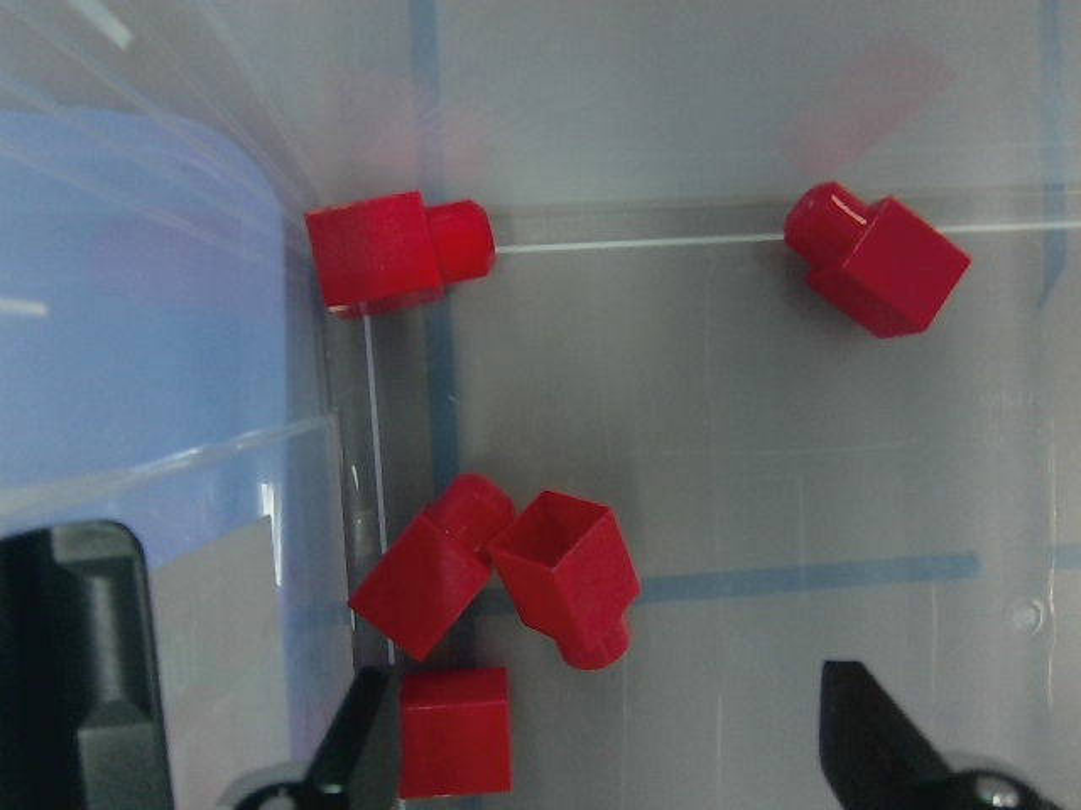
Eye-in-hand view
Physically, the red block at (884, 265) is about 2.4 in in length.
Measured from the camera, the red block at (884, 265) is 10.5 in away.
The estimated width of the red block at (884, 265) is 1.6 in.
